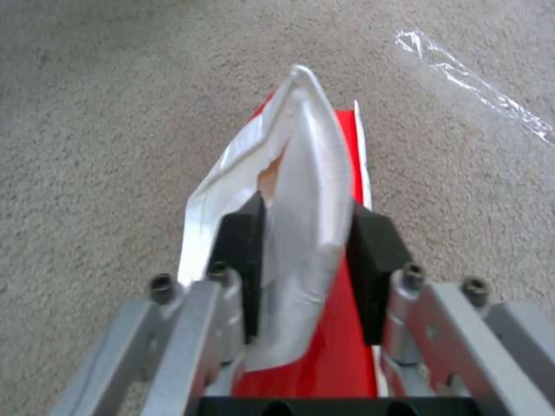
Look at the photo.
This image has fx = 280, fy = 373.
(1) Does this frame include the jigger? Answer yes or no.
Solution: No.
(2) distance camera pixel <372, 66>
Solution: Roughly 22.0 cm.
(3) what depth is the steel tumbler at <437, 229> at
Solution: This image doesn't seem to have a steel tumbler in it.
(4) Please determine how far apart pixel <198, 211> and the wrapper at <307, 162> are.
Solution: Roughly 7.3 cm.
